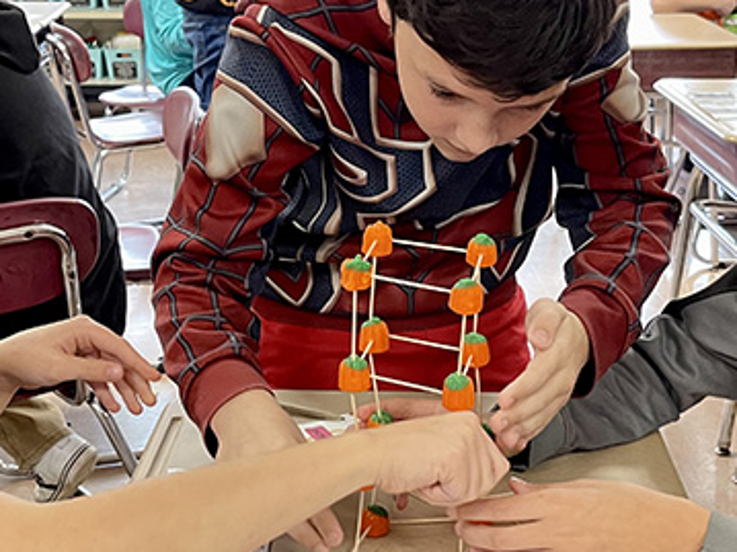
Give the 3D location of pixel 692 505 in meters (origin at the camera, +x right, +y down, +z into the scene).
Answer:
(0.26, 0.18, 0.96)

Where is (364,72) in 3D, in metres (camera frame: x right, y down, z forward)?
(0.00, -0.21, 1.26)

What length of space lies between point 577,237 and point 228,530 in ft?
2.64

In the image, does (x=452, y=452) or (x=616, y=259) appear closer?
(x=452, y=452)

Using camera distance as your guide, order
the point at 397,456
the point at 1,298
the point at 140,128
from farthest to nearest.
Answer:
the point at 140,128
the point at 1,298
the point at 397,456

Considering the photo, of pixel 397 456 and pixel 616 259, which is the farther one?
pixel 616 259

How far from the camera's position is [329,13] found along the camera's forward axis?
4.03 ft

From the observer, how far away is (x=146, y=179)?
5.51 metres

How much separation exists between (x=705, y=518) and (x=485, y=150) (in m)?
0.47

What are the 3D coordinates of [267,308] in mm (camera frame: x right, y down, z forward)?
(-123, 41, 1475)

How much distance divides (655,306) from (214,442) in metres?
2.99

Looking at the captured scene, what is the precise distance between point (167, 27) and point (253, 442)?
12.4 feet

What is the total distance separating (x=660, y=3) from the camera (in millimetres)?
5036

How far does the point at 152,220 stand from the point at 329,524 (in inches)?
151

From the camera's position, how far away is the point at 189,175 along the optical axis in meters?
1.32

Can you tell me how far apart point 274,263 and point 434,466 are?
0.55 meters

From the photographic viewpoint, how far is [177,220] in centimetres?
131

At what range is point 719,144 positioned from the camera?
306 centimetres

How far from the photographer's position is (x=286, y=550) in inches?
41.5

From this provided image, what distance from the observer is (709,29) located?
4.58 m

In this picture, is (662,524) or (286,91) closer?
(662,524)

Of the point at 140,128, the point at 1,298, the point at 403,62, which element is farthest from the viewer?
the point at 140,128

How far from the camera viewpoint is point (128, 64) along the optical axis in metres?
6.51
